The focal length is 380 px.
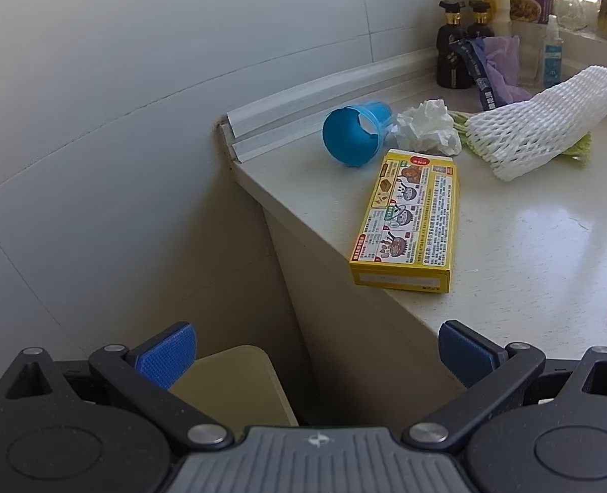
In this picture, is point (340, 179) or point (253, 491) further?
point (340, 179)

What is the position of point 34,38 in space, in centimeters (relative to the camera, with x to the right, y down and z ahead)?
(-29.2, -21.8, 27.0)

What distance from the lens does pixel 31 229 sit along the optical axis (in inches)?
14.76

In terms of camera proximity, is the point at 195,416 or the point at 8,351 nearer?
the point at 195,416

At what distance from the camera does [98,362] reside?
0.272ft

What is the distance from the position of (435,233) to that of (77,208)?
405mm

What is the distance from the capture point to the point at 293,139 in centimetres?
48.4

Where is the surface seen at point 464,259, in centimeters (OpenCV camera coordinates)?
(12.7, 1.1, 27.4)

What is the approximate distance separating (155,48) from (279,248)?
33.9cm

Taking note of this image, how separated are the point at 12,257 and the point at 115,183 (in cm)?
17.8

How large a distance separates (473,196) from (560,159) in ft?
0.501

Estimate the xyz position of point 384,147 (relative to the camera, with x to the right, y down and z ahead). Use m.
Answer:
(0.096, -0.118, 0.425)

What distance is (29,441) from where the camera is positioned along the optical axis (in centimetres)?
4.8

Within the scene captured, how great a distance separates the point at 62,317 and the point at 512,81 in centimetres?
79.0

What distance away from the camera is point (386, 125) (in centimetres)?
39.4

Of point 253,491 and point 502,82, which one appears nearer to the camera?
point 253,491

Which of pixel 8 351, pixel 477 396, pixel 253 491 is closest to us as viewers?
pixel 253 491

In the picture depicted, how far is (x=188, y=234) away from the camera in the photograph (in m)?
0.501

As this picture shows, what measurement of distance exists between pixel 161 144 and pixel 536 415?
0.452 meters

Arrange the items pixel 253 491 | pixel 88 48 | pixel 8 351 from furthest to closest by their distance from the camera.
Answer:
pixel 8 351 > pixel 88 48 > pixel 253 491

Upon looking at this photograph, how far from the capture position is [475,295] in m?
0.247

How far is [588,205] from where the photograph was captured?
29.0cm

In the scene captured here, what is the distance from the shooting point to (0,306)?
0.385 m
